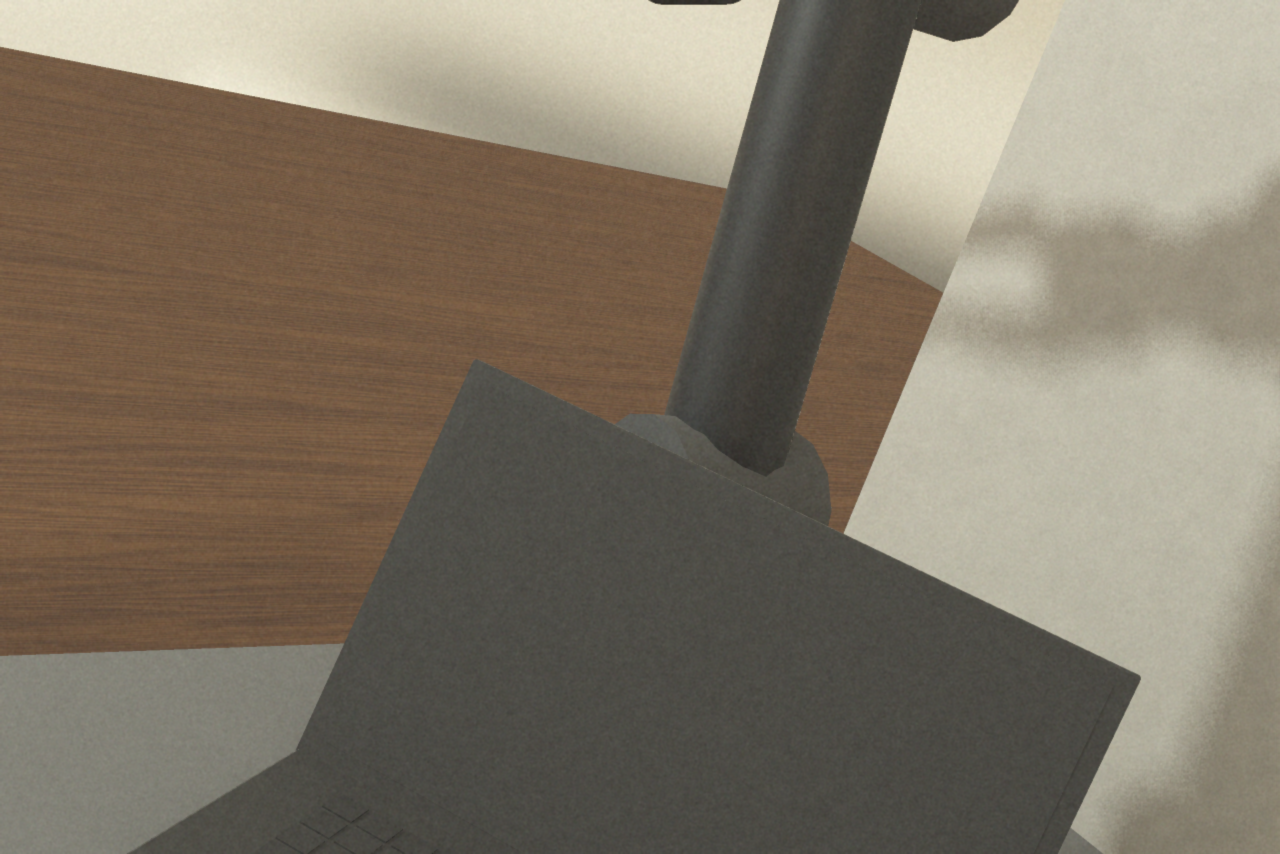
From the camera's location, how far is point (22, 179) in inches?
149.19

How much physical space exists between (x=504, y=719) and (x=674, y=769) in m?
0.08

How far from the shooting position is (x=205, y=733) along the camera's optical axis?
0.86 m

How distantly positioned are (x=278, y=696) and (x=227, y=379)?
89.82 inches

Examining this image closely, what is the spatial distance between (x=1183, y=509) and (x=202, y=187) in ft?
11.49

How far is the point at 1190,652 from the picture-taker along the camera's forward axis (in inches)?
40.65

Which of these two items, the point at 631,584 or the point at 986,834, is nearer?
the point at 986,834

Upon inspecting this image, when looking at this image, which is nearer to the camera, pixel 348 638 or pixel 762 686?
pixel 762 686

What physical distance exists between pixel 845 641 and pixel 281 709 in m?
0.30

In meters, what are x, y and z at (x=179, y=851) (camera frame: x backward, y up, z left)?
(-0.747, -0.178, 0.193)

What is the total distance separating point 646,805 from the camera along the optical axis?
0.80m

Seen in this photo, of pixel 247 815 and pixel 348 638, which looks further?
pixel 348 638

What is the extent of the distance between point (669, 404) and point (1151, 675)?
0.37 meters

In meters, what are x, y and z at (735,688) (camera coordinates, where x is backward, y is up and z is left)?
(-0.797, -0.117, -0.043)

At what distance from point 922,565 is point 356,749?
47.2 centimetres

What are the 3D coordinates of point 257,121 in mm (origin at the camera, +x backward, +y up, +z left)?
(-5047, 867, 1085)

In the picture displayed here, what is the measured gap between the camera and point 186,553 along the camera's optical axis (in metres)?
2.46

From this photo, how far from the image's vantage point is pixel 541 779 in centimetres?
81.8

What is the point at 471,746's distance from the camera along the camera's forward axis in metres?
0.83

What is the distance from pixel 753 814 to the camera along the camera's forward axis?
791 mm

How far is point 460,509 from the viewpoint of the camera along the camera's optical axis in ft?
2.75
